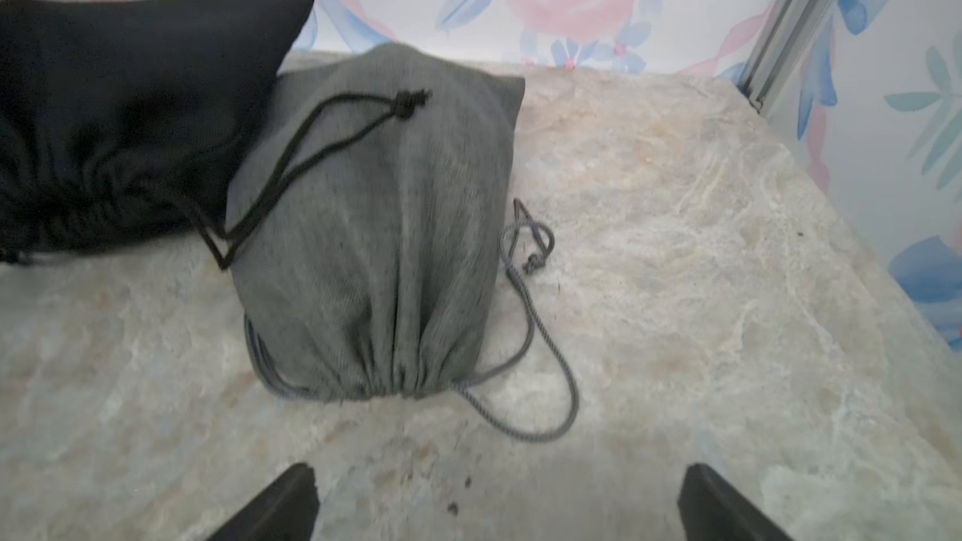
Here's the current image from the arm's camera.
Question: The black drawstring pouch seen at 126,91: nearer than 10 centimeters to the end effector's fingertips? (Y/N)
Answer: N.

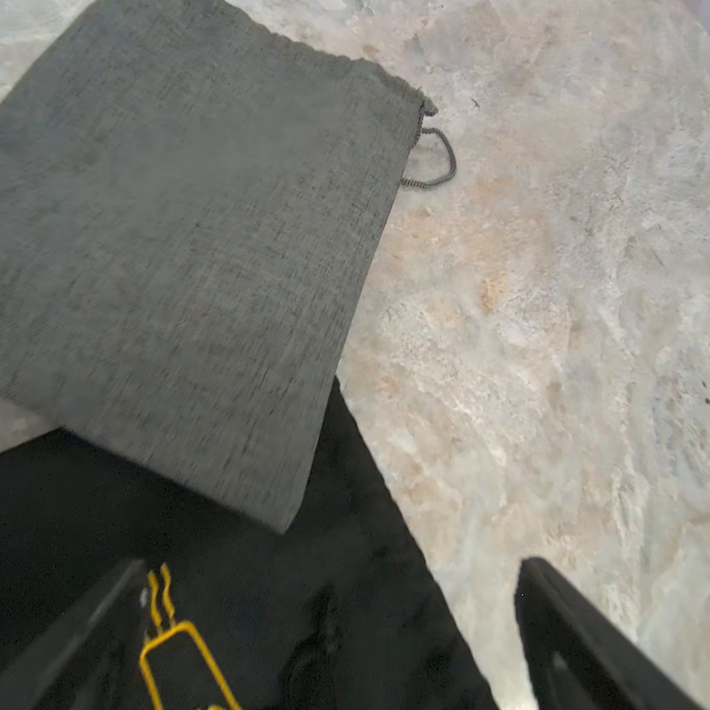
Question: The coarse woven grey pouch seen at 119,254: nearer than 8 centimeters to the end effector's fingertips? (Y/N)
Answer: N.

